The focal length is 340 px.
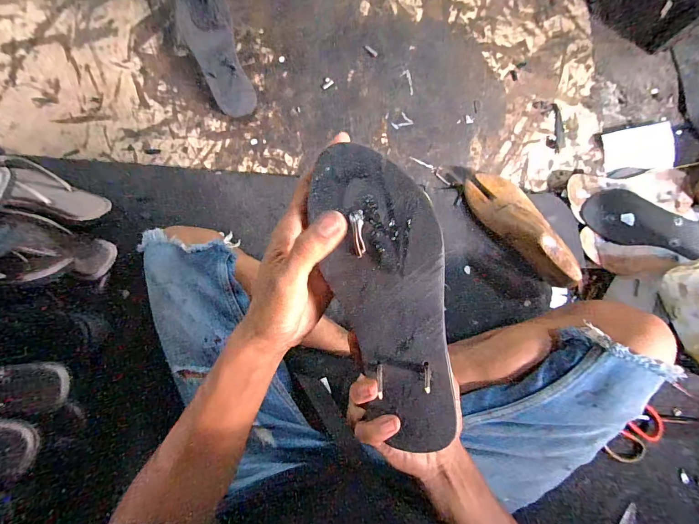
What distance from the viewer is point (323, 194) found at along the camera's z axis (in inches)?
10.03

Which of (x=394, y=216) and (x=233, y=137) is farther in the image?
(x=233, y=137)

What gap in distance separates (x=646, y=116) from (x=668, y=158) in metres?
0.088

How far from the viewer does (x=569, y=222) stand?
1.832 ft

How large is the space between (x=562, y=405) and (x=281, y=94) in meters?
0.648

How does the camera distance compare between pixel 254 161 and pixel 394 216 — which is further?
pixel 254 161

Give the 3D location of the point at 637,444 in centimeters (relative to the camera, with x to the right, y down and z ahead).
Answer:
(44.6, 28.2, 53.2)

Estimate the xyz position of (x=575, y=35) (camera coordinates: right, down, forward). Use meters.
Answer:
(0.420, -0.422, 0.638)

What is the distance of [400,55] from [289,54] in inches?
8.07

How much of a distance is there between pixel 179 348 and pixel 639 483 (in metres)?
0.713

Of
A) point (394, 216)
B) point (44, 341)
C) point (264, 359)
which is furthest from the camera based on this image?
point (44, 341)

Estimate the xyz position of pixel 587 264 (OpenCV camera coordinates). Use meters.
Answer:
(0.386, 0.004, 0.557)

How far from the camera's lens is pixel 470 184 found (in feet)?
1.881

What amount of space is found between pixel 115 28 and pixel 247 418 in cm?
74.4

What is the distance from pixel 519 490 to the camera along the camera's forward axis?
40.7cm

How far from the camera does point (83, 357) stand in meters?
0.513

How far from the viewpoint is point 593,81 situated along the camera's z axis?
62.6 centimetres

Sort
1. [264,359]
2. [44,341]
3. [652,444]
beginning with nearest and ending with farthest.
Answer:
[264,359], [44,341], [652,444]

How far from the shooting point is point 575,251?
55.4 centimetres

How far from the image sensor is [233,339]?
0.275 metres

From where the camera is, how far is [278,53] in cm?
64.2

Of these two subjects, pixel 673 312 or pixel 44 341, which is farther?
pixel 673 312

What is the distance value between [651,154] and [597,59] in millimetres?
201
